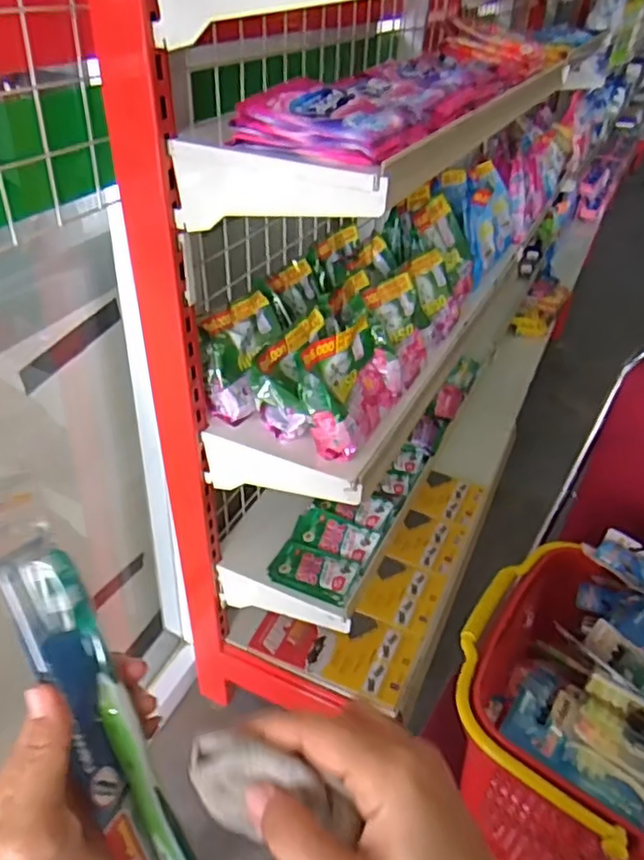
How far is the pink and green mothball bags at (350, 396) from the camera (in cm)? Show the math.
Edges: (352, 323), (351, 457)
Physical size ≈ 16.9 cm
Apparent size = √((352 − 351)² + (457 − 323)²) = 134 px
Focal length ≈ 620 px
Distance = focal length × physical size ÷ apparent size = 620 × 16.9 ÷ 134 = 78.2 cm
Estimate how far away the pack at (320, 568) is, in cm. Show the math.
Edges: (273, 559), (355, 588)
Physical size ≈ 13.2 cm
Apparent size = √((355 − 273)² + (588 − 559)²) = 87 px
Distance = focal length × physical size ÷ apparent size = 620 × 13.2 ÷ 87 = 94.1 cm
